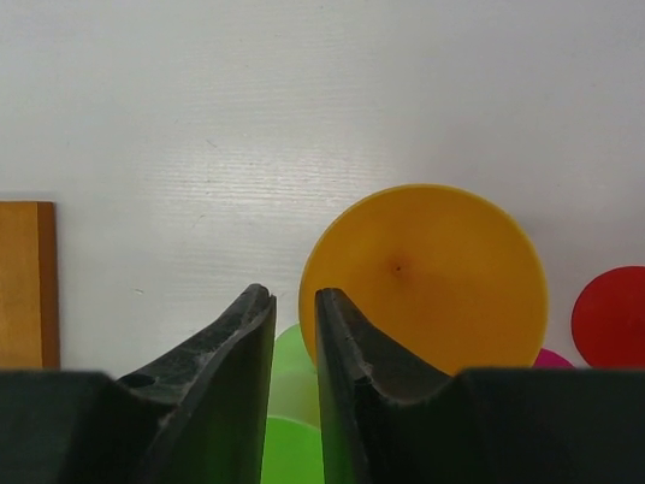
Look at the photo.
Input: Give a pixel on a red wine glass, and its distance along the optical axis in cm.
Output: No red wine glass in this image.
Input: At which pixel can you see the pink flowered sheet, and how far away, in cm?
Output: Not found.
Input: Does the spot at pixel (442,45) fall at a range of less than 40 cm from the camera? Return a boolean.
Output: True
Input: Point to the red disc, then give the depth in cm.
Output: (632,317), 31.4 cm
